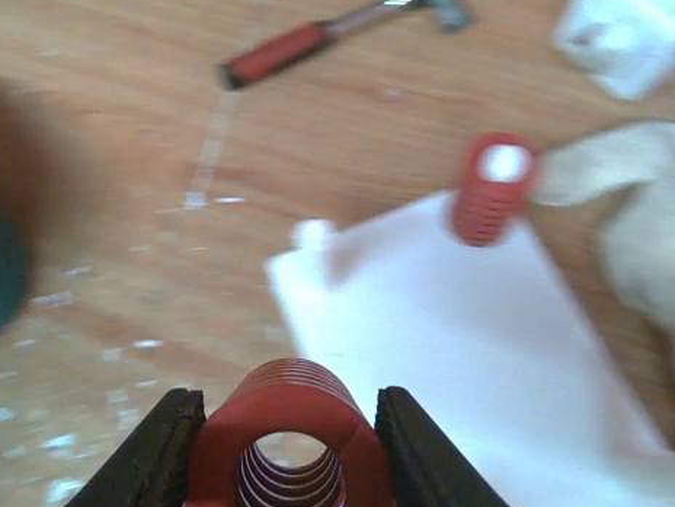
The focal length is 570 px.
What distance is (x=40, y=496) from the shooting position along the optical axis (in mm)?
247

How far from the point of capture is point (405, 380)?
0.250 m

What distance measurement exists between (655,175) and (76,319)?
290 mm

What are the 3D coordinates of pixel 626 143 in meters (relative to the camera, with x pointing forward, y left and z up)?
(0.287, -0.142, 0.054)

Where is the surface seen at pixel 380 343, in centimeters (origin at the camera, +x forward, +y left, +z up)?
(25.6, -1.9, -3.9)

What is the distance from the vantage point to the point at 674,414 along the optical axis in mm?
260

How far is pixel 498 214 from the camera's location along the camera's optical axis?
0.795 ft

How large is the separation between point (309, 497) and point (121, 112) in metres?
0.279

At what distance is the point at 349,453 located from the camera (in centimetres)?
8.8

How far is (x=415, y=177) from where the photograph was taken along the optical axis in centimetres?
30.3

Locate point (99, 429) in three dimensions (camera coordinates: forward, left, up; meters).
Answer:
(0.257, 0.110, -0.081)

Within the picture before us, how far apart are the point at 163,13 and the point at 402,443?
0.346 meters

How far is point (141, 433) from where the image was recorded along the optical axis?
0.074m

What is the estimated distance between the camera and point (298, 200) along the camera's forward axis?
0.298m

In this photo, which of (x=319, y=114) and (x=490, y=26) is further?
(x=490, y=26)

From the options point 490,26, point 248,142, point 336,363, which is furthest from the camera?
point 490,26

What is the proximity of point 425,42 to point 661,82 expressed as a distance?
0.428ft

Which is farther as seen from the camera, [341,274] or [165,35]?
[165,35]

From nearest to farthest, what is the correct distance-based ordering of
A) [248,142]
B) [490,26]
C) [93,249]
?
[93,249], [248,142], [490,26]

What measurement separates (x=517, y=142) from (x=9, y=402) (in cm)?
25.8

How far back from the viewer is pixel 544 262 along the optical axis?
269 mm

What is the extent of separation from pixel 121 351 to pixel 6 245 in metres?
0.073
